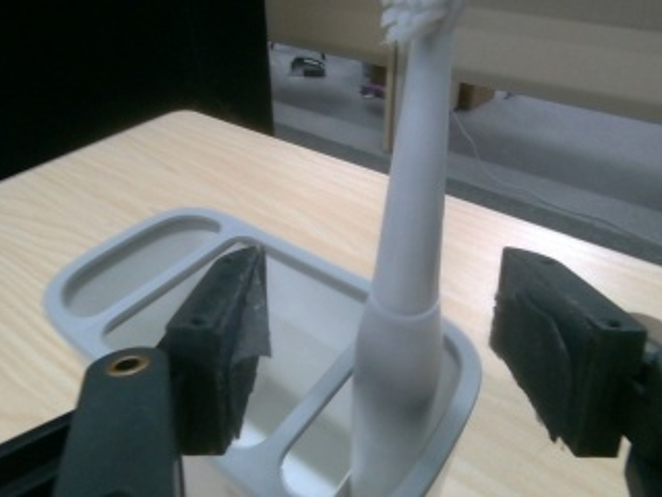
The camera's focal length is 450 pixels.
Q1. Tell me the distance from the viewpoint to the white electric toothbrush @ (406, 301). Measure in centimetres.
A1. 10.2

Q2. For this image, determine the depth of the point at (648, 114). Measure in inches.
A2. 49.5

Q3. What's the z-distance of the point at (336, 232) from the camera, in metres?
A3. 0.376

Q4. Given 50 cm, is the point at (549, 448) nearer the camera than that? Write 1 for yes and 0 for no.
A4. 1

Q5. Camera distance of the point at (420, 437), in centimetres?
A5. 12.9

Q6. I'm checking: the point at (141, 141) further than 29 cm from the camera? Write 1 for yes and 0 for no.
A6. 1

